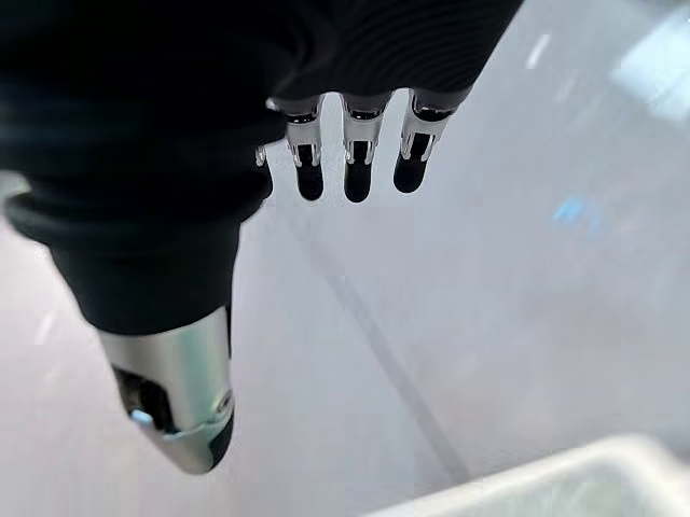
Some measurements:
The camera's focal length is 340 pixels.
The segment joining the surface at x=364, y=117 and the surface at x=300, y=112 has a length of 3.7 centimetres.
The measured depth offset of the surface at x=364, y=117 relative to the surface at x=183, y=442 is 7.8 centimetres.
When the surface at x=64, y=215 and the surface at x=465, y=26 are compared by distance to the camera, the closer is the surface at x=64, y=215.
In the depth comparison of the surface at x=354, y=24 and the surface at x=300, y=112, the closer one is the surface at x=354, y=24.
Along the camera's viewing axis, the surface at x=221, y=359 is 7.4 centimetres out.
